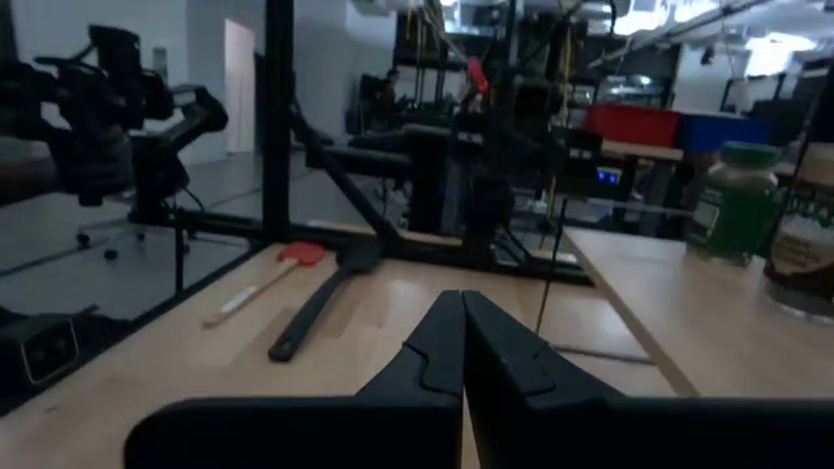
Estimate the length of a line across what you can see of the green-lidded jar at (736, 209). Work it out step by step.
Real size ≈ 10.6 cm
Edge pixels: (720, 261), (757, 144)
Size in pixels = √((757 − 720)² + (261 − 144)²) = 123 px
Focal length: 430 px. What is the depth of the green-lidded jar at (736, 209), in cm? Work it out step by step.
Distance from the camera = focal length × real size ÷ size in pixels = 430 × 10.6 ÷ 123 = 37.1 cm
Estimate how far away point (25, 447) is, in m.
0.291
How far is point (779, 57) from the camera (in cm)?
457.5
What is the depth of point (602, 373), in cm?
46.9
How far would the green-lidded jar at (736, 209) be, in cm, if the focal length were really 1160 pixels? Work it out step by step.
Distance from the camera = focal length × real size ÷ size in pixels = 1160 × 10.6 ÷ 123 = 100.0 cm
